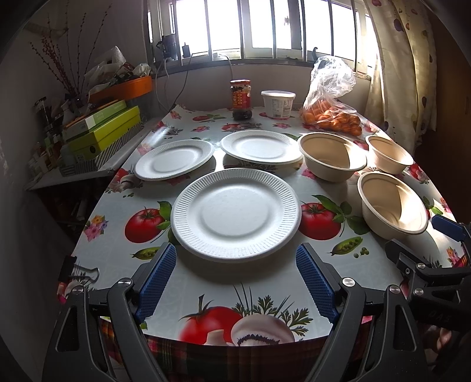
The large white ribbed plate located at (232, 214): how wide? [inches] No need to be exact. Just the number. Answer: 7
Between the beige bowl located at (332, 158) and the large white ribbed plate located at (232, 214), how far is it? [inches] No need to be exact. Just the number. Answer: 9
How far do you reckon the smaller white plate located at (172, 159) is from the sauce jar located at (241, 88)? [inches] No need to be exact. Just the number. Answer: 13
Figure out whether the smaller white plate located at (172, 159) or the beige bowl located at (332, 158) is nearer the camera. Answer: beige bowl
Which is at a greater distance from the camera, the large white ribbed plate located at (232, 214) or the sauce jar? Answer: sauce jar
